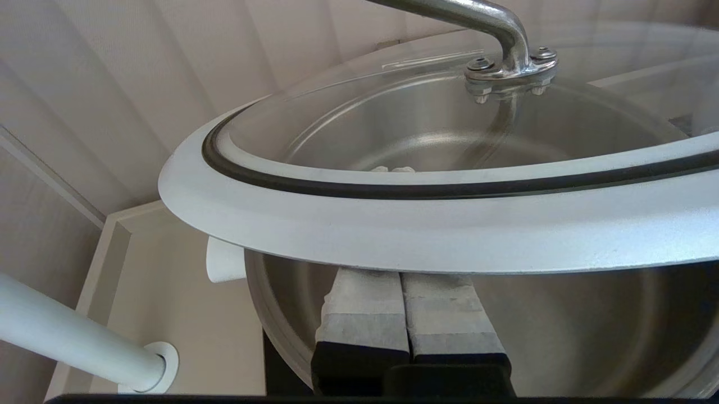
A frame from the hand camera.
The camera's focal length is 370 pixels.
1. Of the spot at <48, 200> and the spot at <89, 68>, which one is farther from the camera?
the spot at <48, 200>
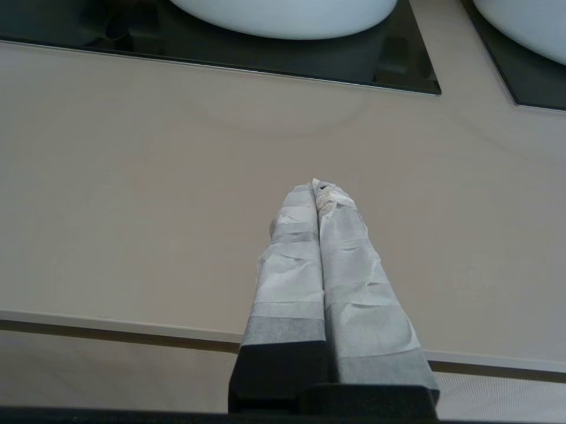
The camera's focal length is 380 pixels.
2. Of the spot at <549, 135> and the spot at <130, 200>, which one is farther from the camera?
the spot at <549, 135>
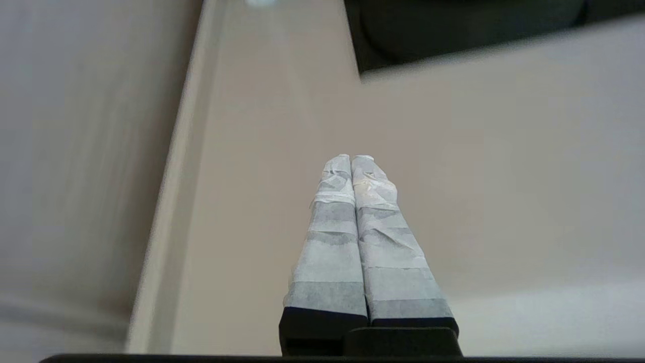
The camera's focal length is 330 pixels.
3. Of the spot at <175, 21> and the spot at <458, 141>, which one is farther from the camera?
the spot at <175, 21>
